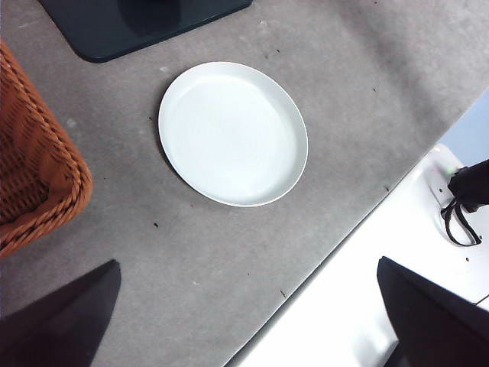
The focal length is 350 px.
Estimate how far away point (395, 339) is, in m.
0.42
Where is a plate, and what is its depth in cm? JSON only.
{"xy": [233, 131], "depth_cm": 42.7}
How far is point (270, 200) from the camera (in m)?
0.41
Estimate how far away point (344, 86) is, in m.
0.53
